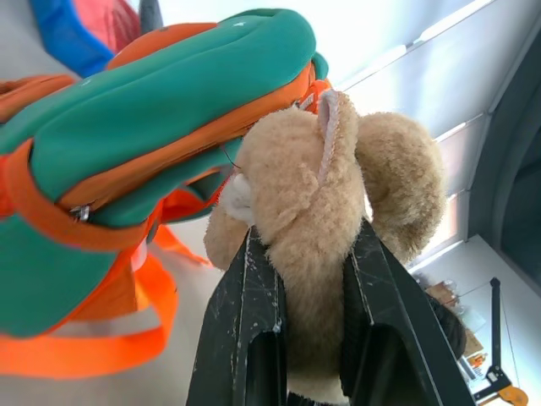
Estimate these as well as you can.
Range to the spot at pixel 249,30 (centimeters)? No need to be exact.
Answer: Roughly 12 centimeters.
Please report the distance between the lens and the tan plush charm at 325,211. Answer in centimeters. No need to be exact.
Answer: Roughly 7 centimeters.
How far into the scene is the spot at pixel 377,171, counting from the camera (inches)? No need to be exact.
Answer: Roughly 3 inches.
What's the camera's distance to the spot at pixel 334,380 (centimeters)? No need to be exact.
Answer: Roughly 7 centimeters.
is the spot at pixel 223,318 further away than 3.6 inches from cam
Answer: No.
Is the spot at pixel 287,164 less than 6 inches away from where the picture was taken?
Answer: Yes.
